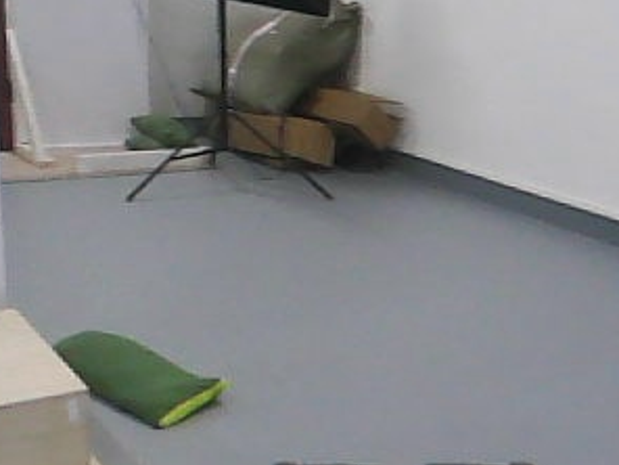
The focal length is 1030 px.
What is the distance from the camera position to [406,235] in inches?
147.44

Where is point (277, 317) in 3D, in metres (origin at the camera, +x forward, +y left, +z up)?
(2.911, 0.090, -0.238)

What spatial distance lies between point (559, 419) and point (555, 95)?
1875 millimetres

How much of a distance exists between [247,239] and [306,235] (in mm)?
217

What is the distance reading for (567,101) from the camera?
381.8cm

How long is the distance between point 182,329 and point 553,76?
73.15 inches

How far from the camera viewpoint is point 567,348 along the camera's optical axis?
106.53 inches

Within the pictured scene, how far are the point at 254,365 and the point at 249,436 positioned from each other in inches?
15.27

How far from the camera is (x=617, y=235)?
366.1 centimetres

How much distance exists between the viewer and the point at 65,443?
6.183 ft

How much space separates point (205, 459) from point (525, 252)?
1.802m

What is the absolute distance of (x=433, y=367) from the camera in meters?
2.569

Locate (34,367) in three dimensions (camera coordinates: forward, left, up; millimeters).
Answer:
(1971, 506, -251)

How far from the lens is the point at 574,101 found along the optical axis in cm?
378.7

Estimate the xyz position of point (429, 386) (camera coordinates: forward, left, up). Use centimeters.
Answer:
(245.6, -28.8, -37.0)

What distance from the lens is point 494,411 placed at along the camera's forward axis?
2.334m

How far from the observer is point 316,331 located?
2.809 meters

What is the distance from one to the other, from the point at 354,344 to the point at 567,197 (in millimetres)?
1513
